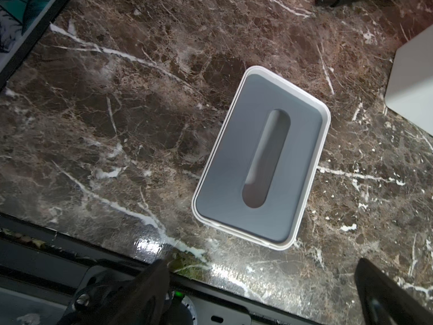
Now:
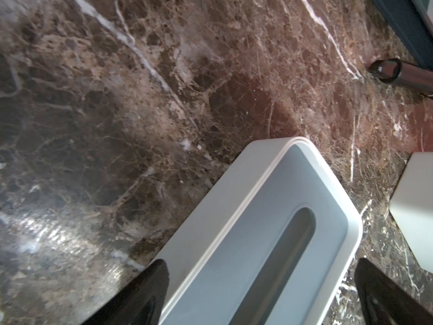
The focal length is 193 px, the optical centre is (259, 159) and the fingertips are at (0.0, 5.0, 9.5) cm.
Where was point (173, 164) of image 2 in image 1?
[196, 119]
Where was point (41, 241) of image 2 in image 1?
[151, 170]
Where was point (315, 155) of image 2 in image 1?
[268, 73]
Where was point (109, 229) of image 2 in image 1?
[177, 159]
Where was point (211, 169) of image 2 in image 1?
[219, 115]
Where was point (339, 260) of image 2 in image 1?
[318, 136]
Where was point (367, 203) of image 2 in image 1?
[358, 107]
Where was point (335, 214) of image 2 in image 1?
[306, 109]
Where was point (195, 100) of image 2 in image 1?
[196, 80]
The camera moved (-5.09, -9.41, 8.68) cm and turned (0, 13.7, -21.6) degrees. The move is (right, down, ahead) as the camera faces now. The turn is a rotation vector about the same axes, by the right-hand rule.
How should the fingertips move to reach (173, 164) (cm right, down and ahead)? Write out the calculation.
Match in image 1: (196, 119)
Lens distortion: small
With the camera's turn undone = (196, 119) rotated by (0, -13.7, 21.6) degrees = (163, 83)
Parallax in y = 83 - 164 = -81 px
Pixels from centre = 83 - 159 = -76 px
Depth = (focal length * move down - pixels from centre * move ahead) / parallax = (193 * (-9.41) - (-76) * 8.68) / (-81) = (-1816.13 - (-659.68)) / (-81) = -1156.45 / (-81) = 14.3 cm
Right of the camera = (x - centre x) * depth / focal length = (173 - 259) * 14.3 / 193 = -6.4 cm
Down from the camera = (y - centre y) * depth / focal length = (164 - 159) * 14.3 / 193 = 0.4 cm
From the fingertips = (right, down, depth) - fingertips = (-6.4, 0.4, 14.3) - (0.0, 5.0, 9.5) = (-6.4, -4.6, 4.8) cm
Would the fingertips close on that exact spot? no
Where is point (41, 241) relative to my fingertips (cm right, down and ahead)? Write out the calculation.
Match in image 1: (151, 170)
Lens distortion: small
With the camera's turn undone = (151, 170) rotated by (0, -13.7, 21.6) degrees = (85, 114)
Parallax in y = 114 - 241 = -127 px
Pixels from centre = 114 - 159 = -45 px
Depth = (focal length * move down - pixels from centre * move ahead) / parallax = (193 * (-9.41) - (-45) * 8.68) / (-127) = (-1816.13 - (-390.6)) / (-127) = -1425.53 / (-127) = 11.2 cm
Right of the camera ≈ -12.7 cm
Down from the camera ≈ 4.5 cm
From the fingertips = (right, down, depth) - fingertips = (-12.7, 4.5, 11.2) - (0.0, 5.0, 9.5) = (-12.7, -0.5, 1.7) cm
Would the fingertips close on that exact spot? no
